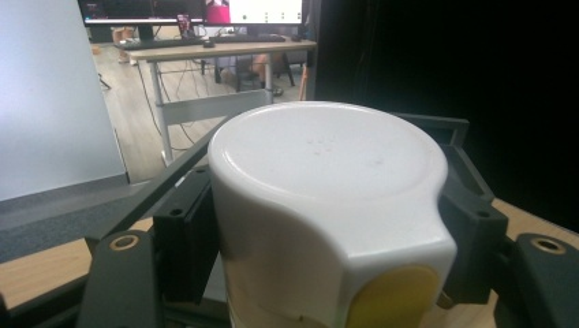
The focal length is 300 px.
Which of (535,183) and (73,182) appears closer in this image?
(535,183)

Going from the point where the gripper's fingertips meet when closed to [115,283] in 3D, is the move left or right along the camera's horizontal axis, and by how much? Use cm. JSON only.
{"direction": "left", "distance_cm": 4.2}

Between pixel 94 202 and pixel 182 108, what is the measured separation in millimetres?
733

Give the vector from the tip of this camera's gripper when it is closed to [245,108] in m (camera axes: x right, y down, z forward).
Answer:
(-0.320, -0.402, 1.981)

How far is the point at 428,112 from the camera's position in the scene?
1.27m

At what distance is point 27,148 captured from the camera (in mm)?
1416

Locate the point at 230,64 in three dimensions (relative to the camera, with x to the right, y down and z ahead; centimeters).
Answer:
(-60.8, -102.6, 305.0)

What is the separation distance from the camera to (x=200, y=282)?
76mm

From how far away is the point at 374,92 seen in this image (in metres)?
1.48

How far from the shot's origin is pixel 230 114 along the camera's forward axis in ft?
6.75

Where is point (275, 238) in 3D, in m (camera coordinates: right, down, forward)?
(-0.003, 0.016, 0.064)

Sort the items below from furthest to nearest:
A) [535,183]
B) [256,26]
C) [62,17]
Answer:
[256,26], [62,17], [535,183]

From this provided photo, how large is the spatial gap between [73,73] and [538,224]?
71.50 inches

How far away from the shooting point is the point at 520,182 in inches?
39.08

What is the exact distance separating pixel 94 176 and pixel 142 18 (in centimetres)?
91.0

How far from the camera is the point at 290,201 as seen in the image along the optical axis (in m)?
0.06

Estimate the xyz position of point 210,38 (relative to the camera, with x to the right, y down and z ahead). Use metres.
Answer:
(-0.462, -0.743, 1.748)

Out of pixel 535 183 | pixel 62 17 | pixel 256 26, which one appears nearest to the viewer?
pixel 535 183

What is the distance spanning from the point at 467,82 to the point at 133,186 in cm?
174.9

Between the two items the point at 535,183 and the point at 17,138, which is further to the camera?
the point at 17,138

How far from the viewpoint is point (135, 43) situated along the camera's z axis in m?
1.54

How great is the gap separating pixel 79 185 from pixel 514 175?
201.2cm

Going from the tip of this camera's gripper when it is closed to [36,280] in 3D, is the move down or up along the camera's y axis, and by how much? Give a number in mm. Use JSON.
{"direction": "down", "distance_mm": 125}

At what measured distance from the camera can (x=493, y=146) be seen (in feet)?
3.45

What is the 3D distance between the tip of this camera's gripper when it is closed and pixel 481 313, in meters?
0.28

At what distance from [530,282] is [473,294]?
1.9 cm
